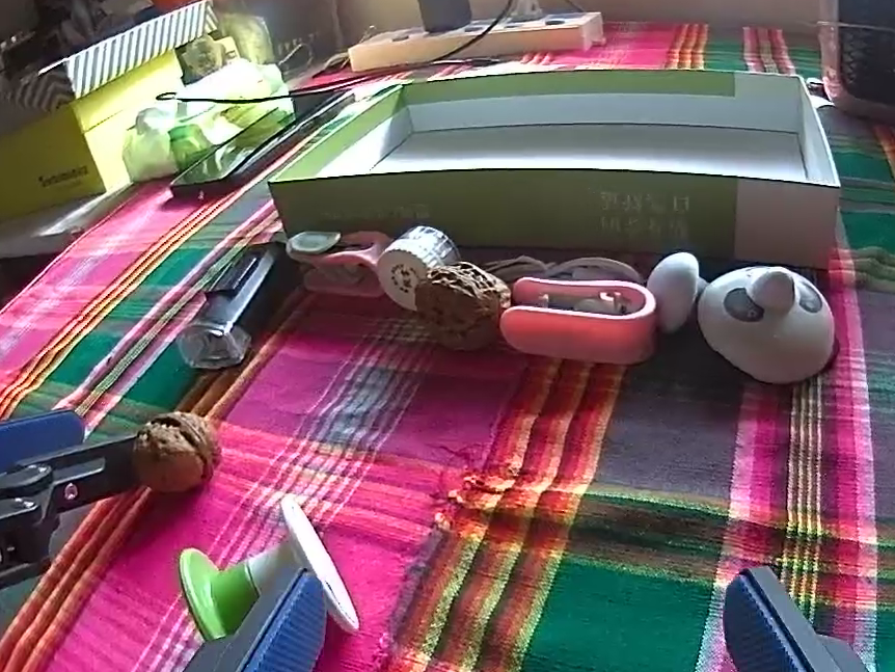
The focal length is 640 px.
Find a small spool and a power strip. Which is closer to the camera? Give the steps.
Small spool: pixel (422, 248), depth ≈ 21.7 cm
Power strip: pixel (561, 28), depth ≈ 49.3 cm
Depths: 21.7 < 49.3
Closer to the camera: small spool
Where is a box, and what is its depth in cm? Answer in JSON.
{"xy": [514, 131], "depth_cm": 35.1}
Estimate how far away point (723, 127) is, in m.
0.32
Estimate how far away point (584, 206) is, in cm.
22.9
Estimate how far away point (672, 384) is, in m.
0.19
